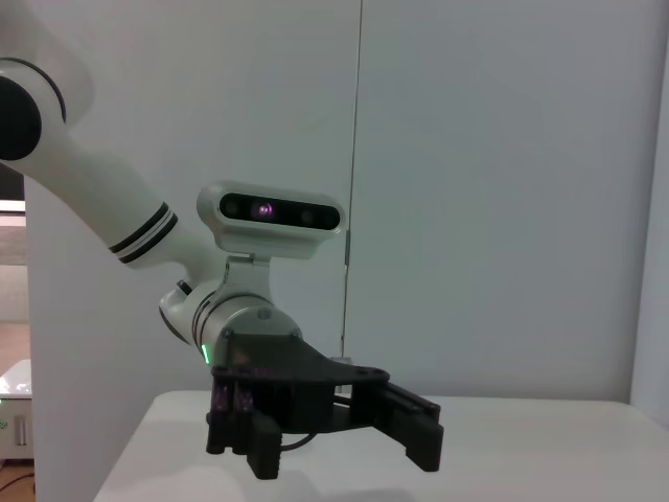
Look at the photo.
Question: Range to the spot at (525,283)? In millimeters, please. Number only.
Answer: 815

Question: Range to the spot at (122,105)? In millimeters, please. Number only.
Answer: 746

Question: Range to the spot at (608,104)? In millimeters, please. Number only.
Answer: 782

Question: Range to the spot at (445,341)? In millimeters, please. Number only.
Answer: 822

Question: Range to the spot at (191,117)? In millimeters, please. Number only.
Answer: 752

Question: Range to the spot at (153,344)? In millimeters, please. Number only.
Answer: 804

